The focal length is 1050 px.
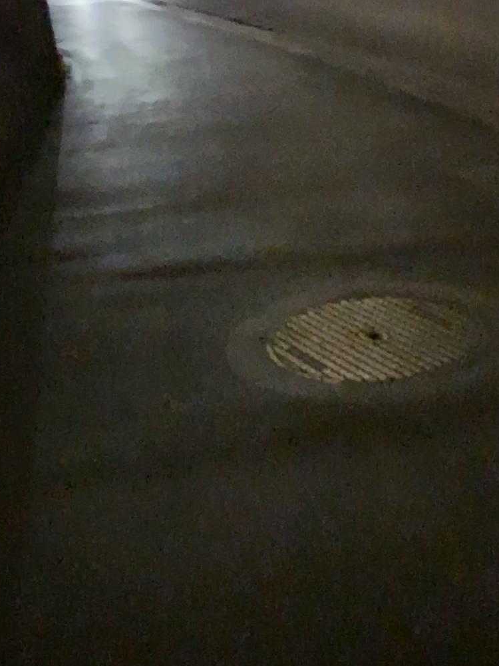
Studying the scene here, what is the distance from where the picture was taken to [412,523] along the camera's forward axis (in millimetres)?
2498

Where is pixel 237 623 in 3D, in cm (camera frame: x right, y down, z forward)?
(-2, 61, 221)

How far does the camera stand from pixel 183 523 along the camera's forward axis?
2.58m

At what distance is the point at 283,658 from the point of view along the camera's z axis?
2105 millimetres

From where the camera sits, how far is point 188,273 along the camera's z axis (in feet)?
13.9

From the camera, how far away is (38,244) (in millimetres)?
4791

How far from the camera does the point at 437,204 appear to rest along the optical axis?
188 inches

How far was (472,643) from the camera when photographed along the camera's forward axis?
6.87 feet

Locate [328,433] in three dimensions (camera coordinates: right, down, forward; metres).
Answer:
(0.22, 0.28, 2.95)

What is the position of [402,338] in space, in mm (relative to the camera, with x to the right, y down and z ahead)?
(507, 19, 3494)

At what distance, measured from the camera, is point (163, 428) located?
120 inches

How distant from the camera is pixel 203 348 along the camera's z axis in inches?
140
